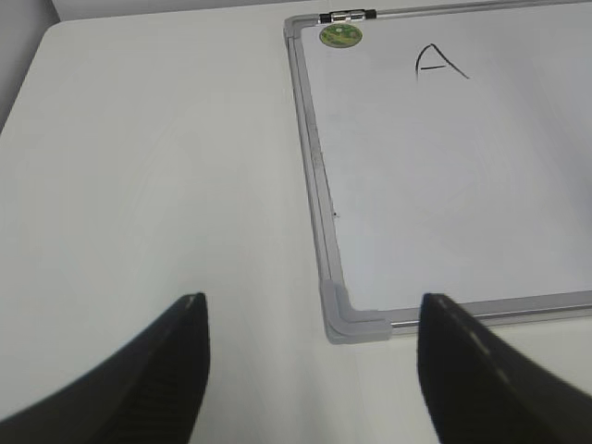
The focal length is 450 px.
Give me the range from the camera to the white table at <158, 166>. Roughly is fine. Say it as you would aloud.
Forty-six centimetres.
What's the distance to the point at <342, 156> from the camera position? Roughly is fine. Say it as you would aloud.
Forty-six centimetres.
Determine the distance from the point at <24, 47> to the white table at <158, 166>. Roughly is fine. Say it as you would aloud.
Thirty centimetres.
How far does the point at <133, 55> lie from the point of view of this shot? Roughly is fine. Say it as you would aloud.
Fifty-eight centimetres.
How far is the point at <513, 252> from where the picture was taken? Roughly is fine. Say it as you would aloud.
Thirty-eight centimetres.
